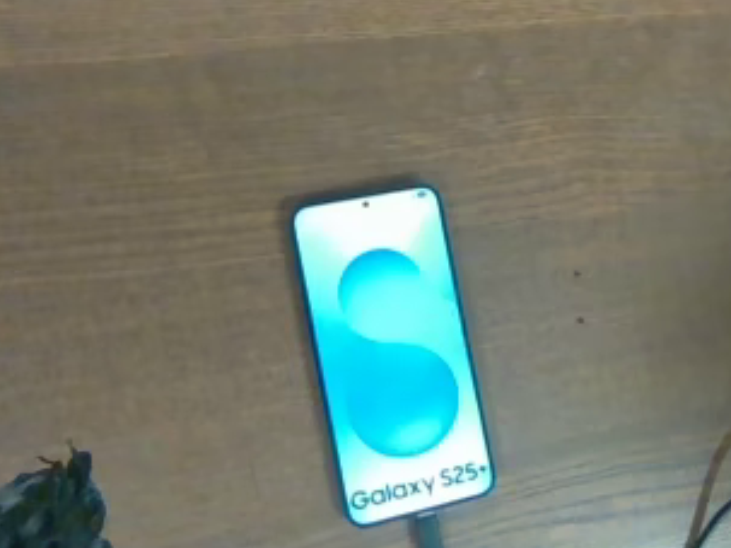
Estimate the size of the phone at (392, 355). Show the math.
Real size ≈ 15.7 cm
Opposite edges: (361, 196), (424, 511)
Apparent size = √((424 − 361)² + (511 − 196)²) = 321 px
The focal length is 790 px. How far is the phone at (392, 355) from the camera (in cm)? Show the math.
Distance from the camera = focal length × real size / apparent size = 790 × 15.7 / 321 = 38.6 cm
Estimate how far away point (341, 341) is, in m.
0.379
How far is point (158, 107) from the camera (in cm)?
37.6
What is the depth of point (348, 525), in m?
0.381
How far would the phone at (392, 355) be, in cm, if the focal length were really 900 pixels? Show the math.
Distance from the camera = focal length × real size / apparent size = 900 × 15.7 / 321 = 44.0 cm
